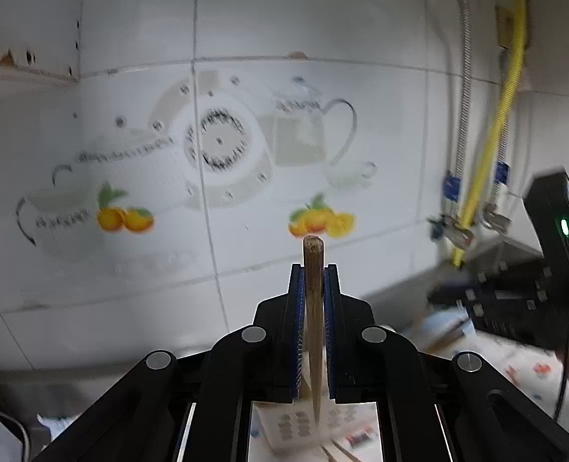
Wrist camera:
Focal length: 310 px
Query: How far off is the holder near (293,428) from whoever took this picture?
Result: about 32.2 centimetres
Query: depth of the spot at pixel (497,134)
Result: about 39.8 centimetres
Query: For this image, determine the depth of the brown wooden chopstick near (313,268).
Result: about 11.7 centimetres
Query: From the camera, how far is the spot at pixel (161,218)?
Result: about 32.3 centimetres
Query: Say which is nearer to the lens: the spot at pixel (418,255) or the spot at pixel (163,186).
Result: the spot at pixel (163,186)
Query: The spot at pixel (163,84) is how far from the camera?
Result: about 26.8 centimetres
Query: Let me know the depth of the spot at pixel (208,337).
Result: about 40.9 centimetres
